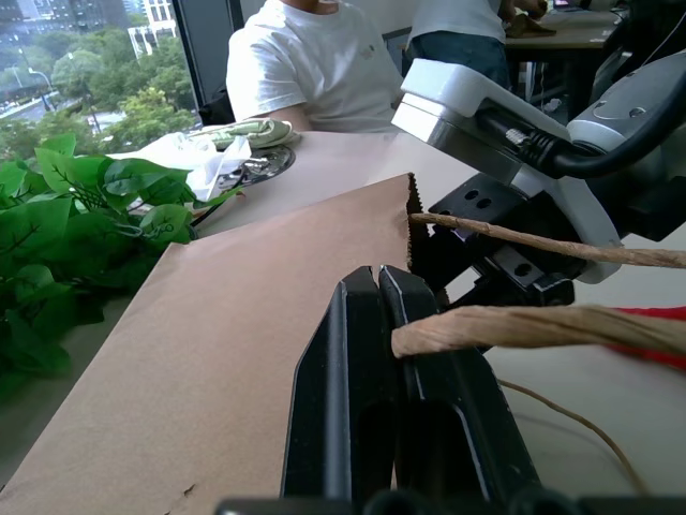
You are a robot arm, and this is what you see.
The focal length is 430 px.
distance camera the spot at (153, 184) 41.9 cm, roughly.
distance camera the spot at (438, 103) 13.7 cm, roughly.
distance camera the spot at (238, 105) 88.2 cm, roughly.
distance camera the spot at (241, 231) 21.5 cm, roughly.
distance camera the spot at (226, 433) 12.3 cm, roughly.
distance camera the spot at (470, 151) 15.2 cm, roughly.
